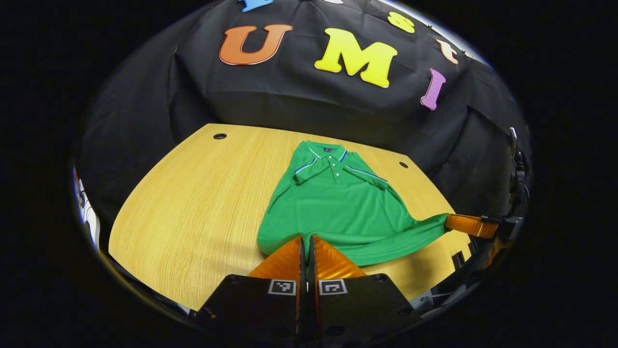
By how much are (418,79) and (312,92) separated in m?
0.53

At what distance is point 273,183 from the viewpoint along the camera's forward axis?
1.202ft

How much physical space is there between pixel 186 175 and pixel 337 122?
62.2cm

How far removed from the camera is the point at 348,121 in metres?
0.64

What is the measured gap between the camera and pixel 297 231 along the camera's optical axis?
0.900 ft

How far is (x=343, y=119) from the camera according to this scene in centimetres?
63.4

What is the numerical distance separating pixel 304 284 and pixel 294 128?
677mm

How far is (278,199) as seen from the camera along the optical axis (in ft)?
1.08

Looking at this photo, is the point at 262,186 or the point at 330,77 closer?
the point at 262,186

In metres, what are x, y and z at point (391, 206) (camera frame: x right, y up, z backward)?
(0.231, -0.092, -0.378)

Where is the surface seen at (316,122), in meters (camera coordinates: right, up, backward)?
(0.035, 0.274, -0.642)

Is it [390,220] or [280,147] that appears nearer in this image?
[390,220]

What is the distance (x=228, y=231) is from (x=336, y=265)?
0.22 meters

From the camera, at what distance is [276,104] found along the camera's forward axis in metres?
0.58

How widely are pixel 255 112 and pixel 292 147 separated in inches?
10.61

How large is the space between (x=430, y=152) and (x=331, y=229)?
82.5 cm

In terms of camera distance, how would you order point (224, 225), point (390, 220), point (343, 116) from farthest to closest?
point (343, 116) → point (390, 220) → point (224, 225)

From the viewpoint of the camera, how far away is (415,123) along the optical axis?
0.60 metres

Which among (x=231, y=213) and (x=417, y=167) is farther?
(x=417, y=167)

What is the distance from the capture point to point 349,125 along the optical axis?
0.66 meters

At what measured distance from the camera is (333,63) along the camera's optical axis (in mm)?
460

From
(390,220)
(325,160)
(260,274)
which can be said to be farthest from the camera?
(325,160)

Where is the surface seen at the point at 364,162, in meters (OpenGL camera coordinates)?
(0.205, 0.061, -0.542)
